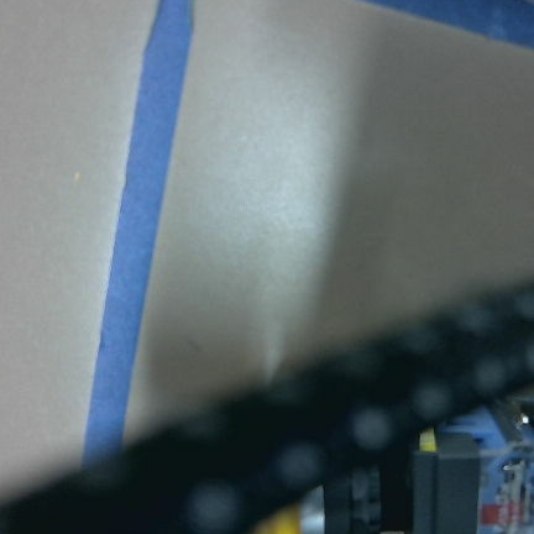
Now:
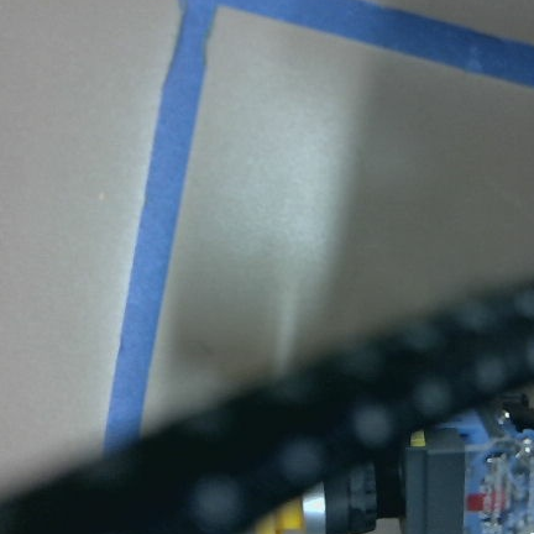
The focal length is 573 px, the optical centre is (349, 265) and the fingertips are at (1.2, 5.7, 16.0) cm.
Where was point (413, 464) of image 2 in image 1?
[422, 470]
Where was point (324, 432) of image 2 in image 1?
[323, 436]
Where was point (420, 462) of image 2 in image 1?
[430, 469]
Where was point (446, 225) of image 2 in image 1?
[461, 212]
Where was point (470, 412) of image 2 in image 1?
[484, 415]
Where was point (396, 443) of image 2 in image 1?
[400, 447]
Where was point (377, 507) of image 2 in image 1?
[381, 518]
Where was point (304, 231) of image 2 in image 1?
[304, 218]
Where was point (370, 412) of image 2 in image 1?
[369, 416]
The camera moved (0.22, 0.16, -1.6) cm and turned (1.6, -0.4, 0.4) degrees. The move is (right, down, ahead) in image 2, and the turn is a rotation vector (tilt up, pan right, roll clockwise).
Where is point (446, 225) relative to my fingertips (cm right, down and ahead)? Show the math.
Same point in image 1: (461, 212)
Lens distortion: small
Corrected for the turn = (461, 212) rotated by (-1.6, 0.4, -0.4) degrees = (465, 227)
Disparity in x = 465 - 446 = 19 px
Pixels from centre = 465 - 349 = 116 px
Depth = (focal length * move right - pixels from centre * move ahead) / disparity = (573 * 0.22 - 116 * (-1.6)) / 19 = (126.06 - (-185.6)) / 19 = 311.66 / 19 = 16.4 cm
Right of the camera = (x - centre x) * depth / focal length = (446 - 349) * 16.4 / 573 = 2.8 cm
Down from the camera = (y - centre y) * depth / focal length = (225 - 265) * 16.4 / 573 = -1.1 cm
From the fingertips = (right, down, depth) - fingertips = (2.8, -1.1, 16.4) - (1.2, 5.7, 16.0) = (1.6, -6.8, 0.4) cm
Between the fingers? no
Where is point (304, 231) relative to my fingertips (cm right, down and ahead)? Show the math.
Same point in image 1: (304, 218)
Lens distortion: small
Corrected for the turn = (304, 218) rotated by (-1.6, 0.4, -0.4) degrees = (308, 234)
Disparity in x = 308 - 304 = 4 px, too small to triangulate
Estimated depth ≈ 16.1 cm
Right of the camera = (x - centre x) * depth / focal length = (304 - 349) * 16.1 / 573 = -1.3 cm
Down from the camera = (y - centre y) * depth / focal length = (231 - 265) * 16.1 / 573 = -1.0 cm
From the fingertips = (right, down, depth) - fingertips = (-1.3, -1.0, 16.1) - (1.2, 5.7, 16.0) = (-2.5, -6.7, 0.1) cm
Between the fingers? no
